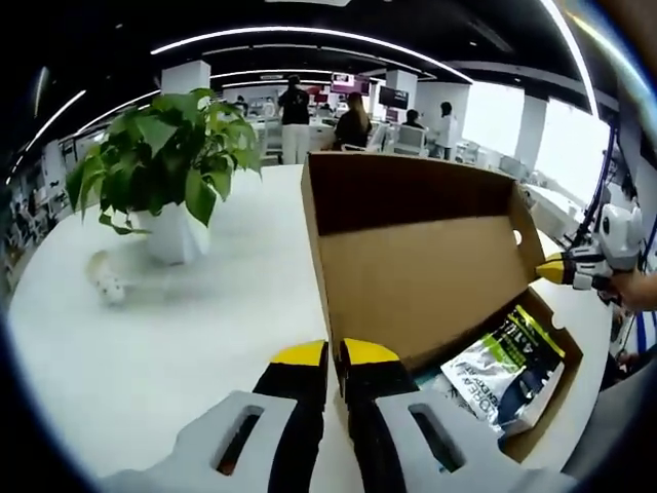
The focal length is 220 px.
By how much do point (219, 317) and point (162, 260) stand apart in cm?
19.6

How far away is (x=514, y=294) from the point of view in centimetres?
20.8

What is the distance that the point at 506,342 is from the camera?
0.176 m

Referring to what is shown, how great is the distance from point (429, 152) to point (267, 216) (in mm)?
3571

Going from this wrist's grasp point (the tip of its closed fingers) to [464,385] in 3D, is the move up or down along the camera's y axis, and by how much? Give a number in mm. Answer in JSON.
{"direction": "down", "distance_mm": 91}

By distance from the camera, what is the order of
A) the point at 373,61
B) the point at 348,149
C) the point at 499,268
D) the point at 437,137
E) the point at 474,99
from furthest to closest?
the point at 373,61, the point at 474,99, the point at 437,137, the point at 348,149, the point at 499,268

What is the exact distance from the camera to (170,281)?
0.959ft

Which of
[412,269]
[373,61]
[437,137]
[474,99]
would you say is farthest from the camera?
[373,61]

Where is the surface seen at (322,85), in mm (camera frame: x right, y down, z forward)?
(-390, -4717, 5222)

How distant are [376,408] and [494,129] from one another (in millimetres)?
5724

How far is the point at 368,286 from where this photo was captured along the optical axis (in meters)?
0.170

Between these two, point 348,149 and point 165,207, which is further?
point 348,149

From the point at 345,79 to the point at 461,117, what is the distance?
3662 millimetres

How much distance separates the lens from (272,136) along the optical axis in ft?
8.425

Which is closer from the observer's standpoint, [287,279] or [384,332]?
[384,332]

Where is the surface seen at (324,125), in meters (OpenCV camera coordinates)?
(-0.154, -1.645, 2.711)

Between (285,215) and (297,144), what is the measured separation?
7.784 feet

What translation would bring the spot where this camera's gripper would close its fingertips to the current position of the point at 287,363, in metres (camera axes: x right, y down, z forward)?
(-0.018, 0.001, -0.042)

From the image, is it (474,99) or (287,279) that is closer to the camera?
(287,279)

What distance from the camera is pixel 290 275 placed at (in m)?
0.340

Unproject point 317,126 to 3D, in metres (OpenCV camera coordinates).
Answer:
(-0.249, -1.601, 2.663)

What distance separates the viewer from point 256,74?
450.1 centimetres

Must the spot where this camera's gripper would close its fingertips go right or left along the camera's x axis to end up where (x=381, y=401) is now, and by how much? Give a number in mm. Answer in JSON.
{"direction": "right", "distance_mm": 18}

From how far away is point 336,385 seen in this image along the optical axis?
7.92 inches

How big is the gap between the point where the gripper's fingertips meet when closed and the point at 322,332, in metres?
0.151

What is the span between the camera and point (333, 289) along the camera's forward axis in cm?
16.4

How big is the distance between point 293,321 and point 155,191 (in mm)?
266
